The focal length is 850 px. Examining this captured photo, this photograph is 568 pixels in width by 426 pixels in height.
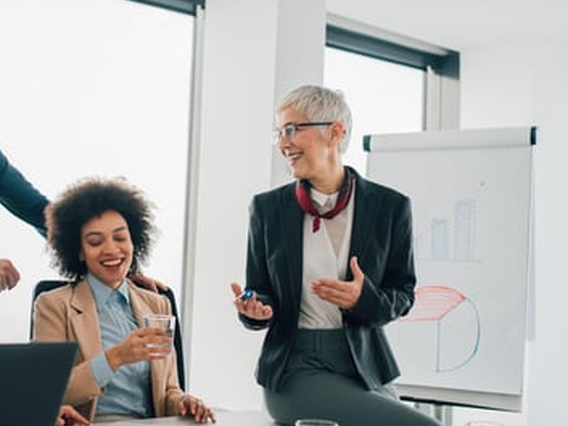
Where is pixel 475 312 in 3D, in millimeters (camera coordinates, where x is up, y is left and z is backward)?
(-470, -902, -4050)

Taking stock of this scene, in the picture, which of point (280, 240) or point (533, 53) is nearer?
point (280, 240)

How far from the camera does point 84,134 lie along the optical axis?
12.9 feet

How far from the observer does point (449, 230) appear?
13.9 feet

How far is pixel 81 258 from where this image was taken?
247 cm

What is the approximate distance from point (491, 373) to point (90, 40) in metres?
2.42

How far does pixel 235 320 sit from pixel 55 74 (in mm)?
1393

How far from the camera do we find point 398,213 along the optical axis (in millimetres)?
2533

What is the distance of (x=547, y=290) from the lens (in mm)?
5143

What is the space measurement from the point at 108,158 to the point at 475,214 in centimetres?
178

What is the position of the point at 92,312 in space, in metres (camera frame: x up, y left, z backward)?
(-0.28, 0.53, -2.36)

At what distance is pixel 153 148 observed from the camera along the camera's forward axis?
13.8 ft

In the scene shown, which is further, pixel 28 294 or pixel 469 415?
pixel 469 415

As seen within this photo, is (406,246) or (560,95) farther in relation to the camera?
(560,95)

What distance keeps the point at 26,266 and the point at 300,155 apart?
1712mm

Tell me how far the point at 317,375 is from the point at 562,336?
10.8 feet

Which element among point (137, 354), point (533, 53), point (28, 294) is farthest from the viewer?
point (533, 53)

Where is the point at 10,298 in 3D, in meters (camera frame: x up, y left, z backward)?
(-0.37, 1.19, -3.70)

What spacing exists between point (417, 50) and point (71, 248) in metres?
3.52

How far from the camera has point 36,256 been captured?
3.74 m

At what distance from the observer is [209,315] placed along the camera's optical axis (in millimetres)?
4074

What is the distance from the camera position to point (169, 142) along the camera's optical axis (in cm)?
428

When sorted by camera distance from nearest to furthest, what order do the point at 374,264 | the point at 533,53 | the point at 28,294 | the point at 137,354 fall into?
the point at 137,354 → the point at 374,264 → the point at 28,294 → the point at 533,53
